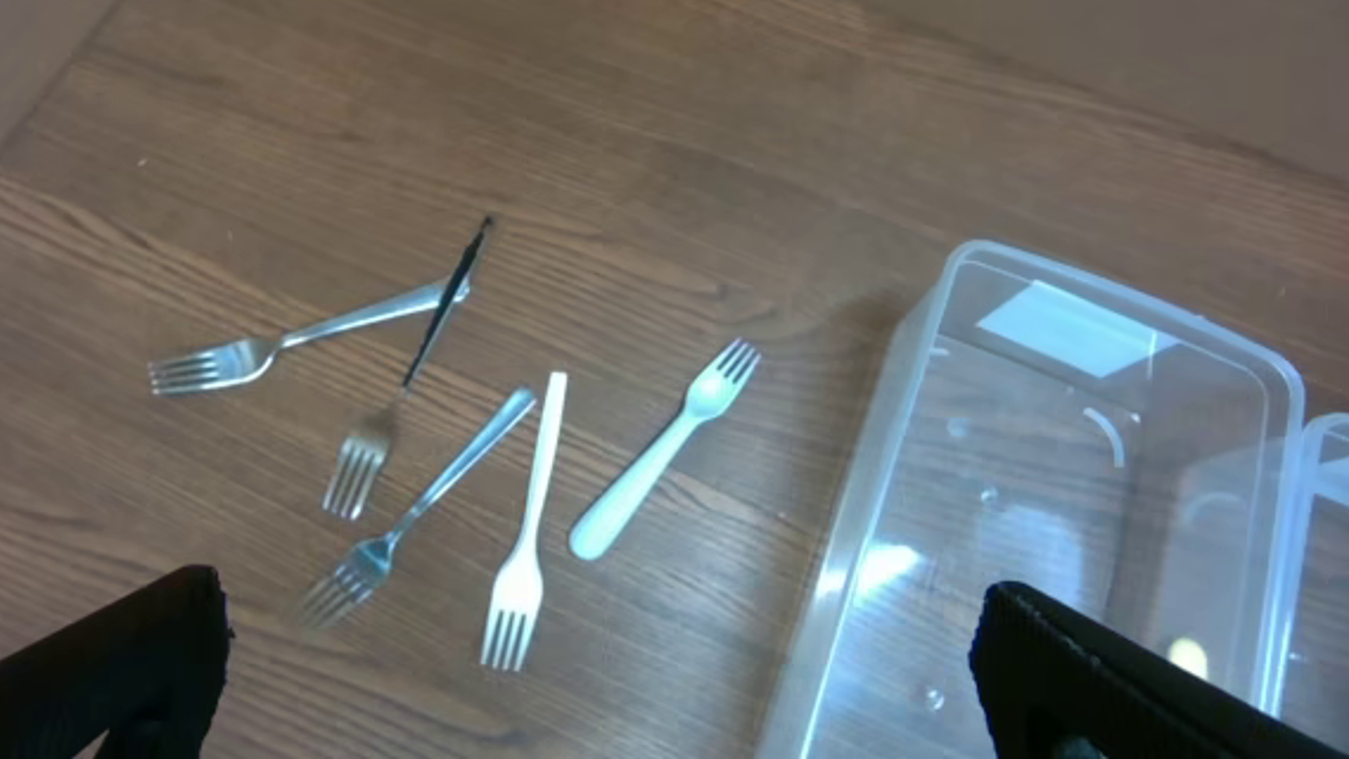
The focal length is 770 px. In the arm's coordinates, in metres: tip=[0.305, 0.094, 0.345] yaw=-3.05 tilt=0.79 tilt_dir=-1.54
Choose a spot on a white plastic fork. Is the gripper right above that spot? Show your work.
White plastic fork: pixel (721, 380)
Spot straight below the gripper: (563, 601)
Offset right in the image ~ 0.093 m
Offset up in the image ~ 0.128 m
Image right, in the arm's axes = (cos(yaw), sin(yaw)) = (cos(-3.05), sin(-3.05)) = (-0.996, -0.091)
Image up, in the arm's axes = (-sin(yaw), cos(yaw)) = (0.091, -0.996)
Move = offset right * image right + offset up * image up = 0.093 * (-0.996, -0.091) + 0.128 * (0.091, -0.996) = (-0.081, -0.136) m
Goal = tip + move = (0.305, 0.094) + (-0.081, -0.136) = (0.224, -0.042) m
Length of the move = sqrt((-0.081)**2 + (-0.136)**2) = 0.158 m
Lined up (within 0.02 m)? 0.158 >= 0.02, so no
